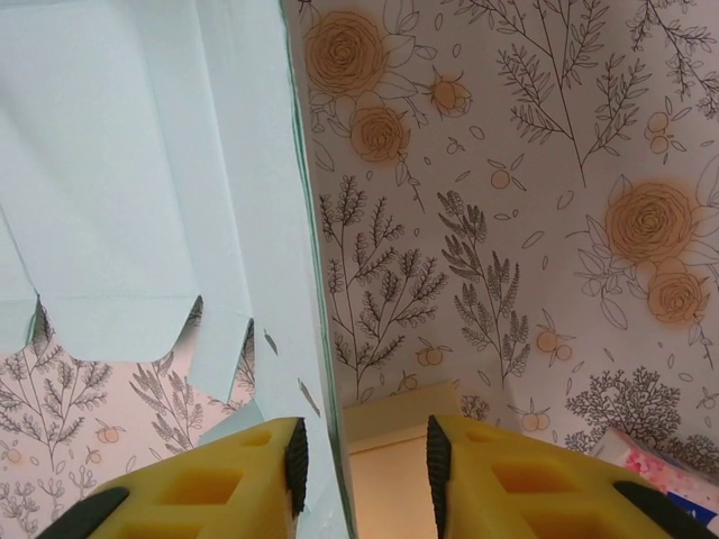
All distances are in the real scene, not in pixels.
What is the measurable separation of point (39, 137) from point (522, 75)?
0.816 feet

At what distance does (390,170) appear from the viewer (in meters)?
0.222

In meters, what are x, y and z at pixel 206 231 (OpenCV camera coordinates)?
(-0.082, -0.020, 0.230)

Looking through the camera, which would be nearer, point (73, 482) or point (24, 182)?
point (24, 182)

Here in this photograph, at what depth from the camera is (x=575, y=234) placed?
22.1cm

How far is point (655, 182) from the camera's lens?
213 millimetres

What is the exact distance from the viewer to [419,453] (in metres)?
0.207

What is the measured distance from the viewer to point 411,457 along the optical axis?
0.208m

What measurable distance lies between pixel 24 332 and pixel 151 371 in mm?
78

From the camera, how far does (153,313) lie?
0.798 feet

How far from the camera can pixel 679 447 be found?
0.239 meters

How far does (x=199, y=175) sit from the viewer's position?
0.738 ft

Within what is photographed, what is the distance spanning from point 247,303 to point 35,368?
149 mm

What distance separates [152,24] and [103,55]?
3.1cm

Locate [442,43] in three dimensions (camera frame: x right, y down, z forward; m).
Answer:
(0.038, -0.108, 0.208)

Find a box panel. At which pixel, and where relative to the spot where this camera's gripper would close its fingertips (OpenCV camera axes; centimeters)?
(146,168), offset (-11.1, -8.7, 12.9)

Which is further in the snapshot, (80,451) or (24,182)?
(80,451)

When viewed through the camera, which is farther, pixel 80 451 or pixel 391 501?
pixel 80 451
